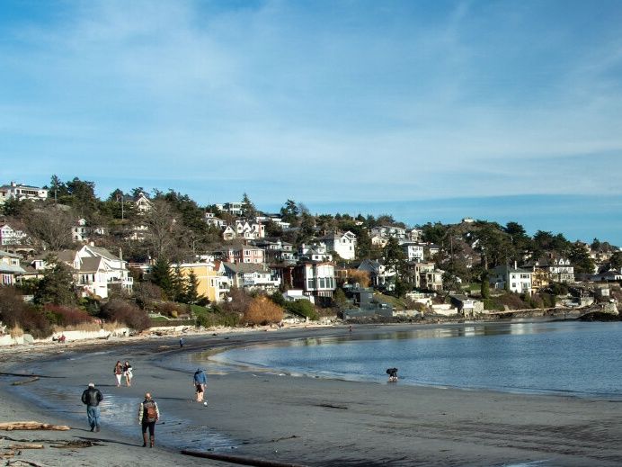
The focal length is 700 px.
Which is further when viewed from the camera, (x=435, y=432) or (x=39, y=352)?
(x=39, y=352)

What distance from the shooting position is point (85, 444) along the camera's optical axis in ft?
66.8

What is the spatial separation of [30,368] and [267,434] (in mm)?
31494

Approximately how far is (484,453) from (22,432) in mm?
13879

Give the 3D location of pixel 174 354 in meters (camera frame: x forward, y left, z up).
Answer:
(63.44, 12.32, -10.90)

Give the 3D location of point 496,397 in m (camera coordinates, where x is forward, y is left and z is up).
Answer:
(32.44, -8.59, -7.57)

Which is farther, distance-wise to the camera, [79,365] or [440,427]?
[79,365]

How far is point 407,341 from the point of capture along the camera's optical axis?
79.6 meters

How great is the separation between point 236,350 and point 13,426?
4695cm

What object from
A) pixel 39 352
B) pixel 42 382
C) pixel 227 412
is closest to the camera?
pixel 227 412

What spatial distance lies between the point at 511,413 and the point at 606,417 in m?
3.38

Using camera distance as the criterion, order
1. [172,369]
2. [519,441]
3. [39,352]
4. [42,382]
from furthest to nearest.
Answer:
[39,352] > [172,369] > [42,382] > [519,441]

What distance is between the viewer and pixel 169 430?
947 inches

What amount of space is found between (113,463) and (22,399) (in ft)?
53.7

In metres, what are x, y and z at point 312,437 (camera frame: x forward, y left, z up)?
(22.08, -0.04, -6.43)

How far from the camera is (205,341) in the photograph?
79812 mm

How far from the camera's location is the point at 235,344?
7669 centimetres

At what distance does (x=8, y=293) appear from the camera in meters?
67.8

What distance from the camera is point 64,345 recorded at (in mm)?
68250

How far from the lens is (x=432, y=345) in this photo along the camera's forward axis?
241ft

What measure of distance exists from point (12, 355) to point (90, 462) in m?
44.5

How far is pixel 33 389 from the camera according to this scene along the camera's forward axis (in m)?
36.7

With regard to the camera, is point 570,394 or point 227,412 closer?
point 227,412
